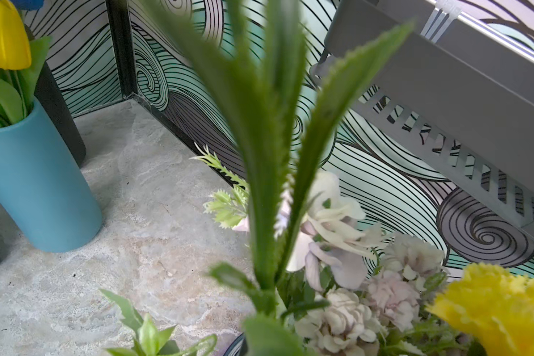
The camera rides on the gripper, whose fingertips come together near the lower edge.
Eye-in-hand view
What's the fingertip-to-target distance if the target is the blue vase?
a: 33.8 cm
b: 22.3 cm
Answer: a
